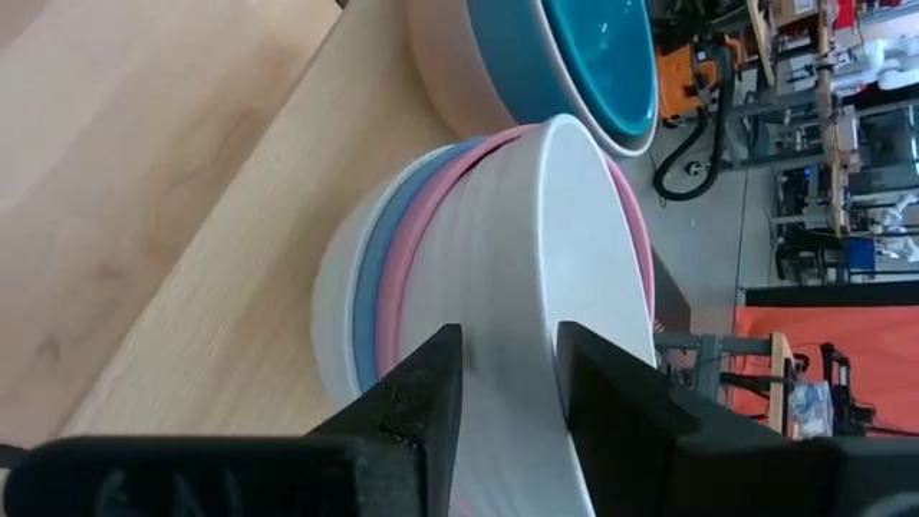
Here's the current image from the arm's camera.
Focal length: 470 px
The gap between the jaw tips and the white bowl located at <519, 270> is about 1.8 cm.
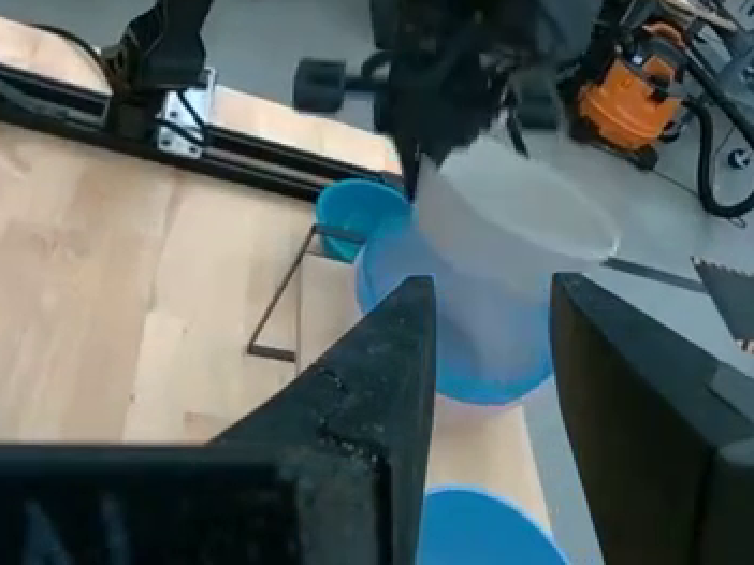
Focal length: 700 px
The gap between the jaw tips and the light blue bowl located at <477, 531> is about 35.1 cm.
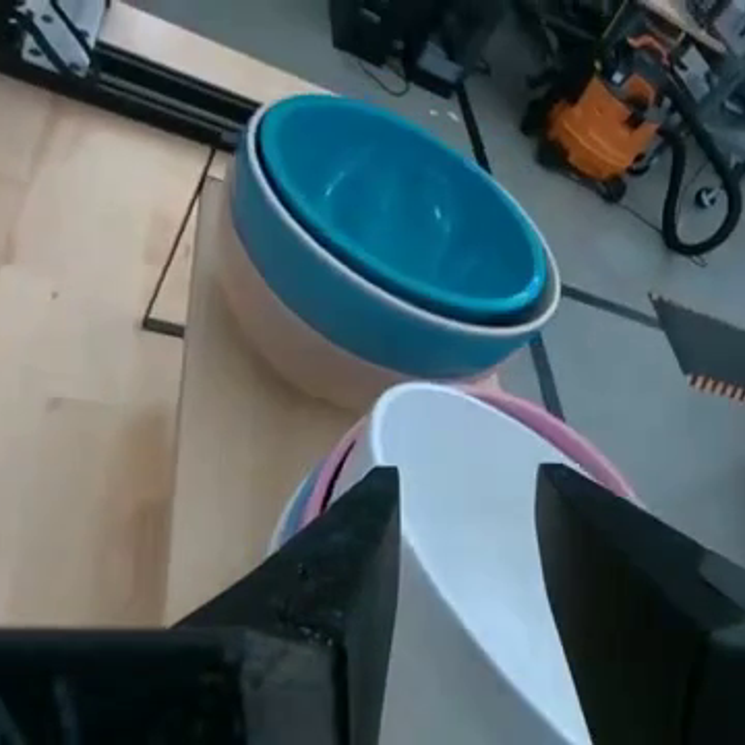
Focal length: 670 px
The gap between the jaw tips and the teal bowl located at <404, 207> is about 27.7 cm.
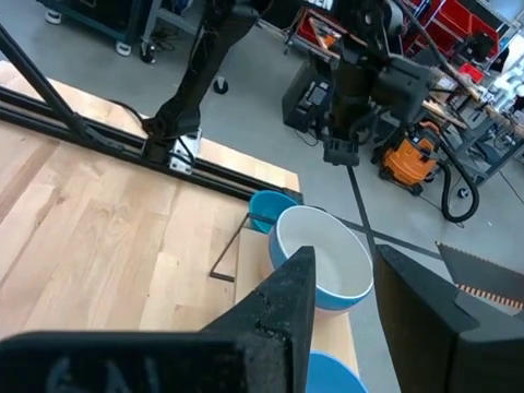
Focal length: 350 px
The gap between the jaw tips and the light blue bowl located at <330, 376> is about 34.8 cm.
